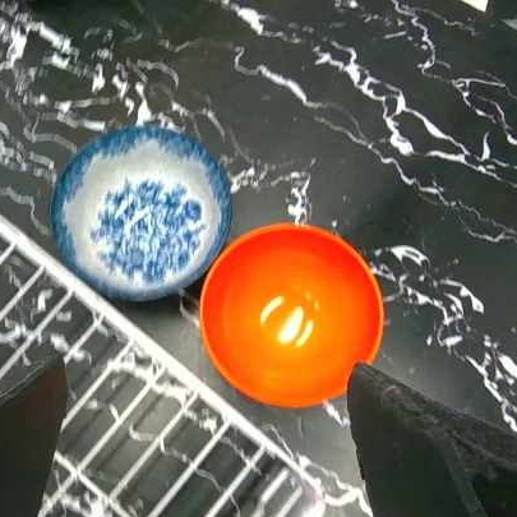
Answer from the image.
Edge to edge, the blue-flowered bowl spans 4.5 inches.
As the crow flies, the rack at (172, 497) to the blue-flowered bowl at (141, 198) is 8.4 inches.
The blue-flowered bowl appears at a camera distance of 14.6 inches.
